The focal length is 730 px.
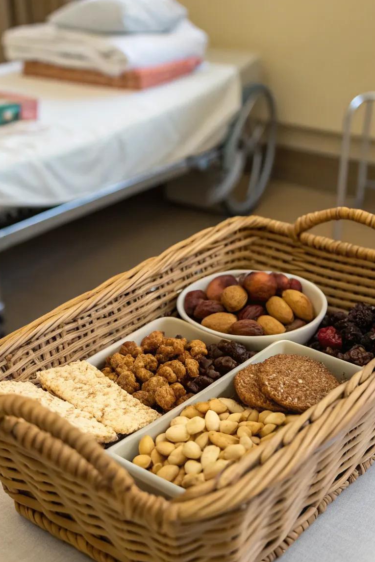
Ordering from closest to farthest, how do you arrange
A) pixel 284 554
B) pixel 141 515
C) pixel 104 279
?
1. pixel 141 515
2. pixel 284 554
3. pixel 104 279

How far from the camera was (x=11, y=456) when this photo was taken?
26.9 inches

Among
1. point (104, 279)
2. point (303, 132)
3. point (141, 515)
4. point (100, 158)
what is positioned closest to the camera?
point (141, 515)

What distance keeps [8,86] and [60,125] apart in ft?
1.75

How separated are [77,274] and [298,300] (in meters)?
1.47

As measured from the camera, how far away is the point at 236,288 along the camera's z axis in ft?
3.35

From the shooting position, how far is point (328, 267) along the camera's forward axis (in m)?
1.07

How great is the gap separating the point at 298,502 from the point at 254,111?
259 centimetres

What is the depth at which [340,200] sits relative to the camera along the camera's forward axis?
7.88ft

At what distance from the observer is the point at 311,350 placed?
0.88 meters

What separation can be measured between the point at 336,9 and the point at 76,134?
129cm

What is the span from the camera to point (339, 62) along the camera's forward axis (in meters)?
2.76

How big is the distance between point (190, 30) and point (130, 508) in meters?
2.30

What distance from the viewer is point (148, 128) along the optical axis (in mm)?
2131

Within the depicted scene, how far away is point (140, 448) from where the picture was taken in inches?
28.1

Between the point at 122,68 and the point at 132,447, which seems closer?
the point at 132,447

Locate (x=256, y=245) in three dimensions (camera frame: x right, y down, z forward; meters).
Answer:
(0.11, -0.06, 1.15)

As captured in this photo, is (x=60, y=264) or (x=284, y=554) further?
(x=60, y=264)

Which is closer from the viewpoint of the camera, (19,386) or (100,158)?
(19,386)

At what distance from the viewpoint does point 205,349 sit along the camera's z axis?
91 cm

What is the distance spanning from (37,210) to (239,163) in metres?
0.96

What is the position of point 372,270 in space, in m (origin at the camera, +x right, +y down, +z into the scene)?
(0.26, -0.01, 1.02)

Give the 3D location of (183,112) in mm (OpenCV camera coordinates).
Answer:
(-14, -529, 2277)
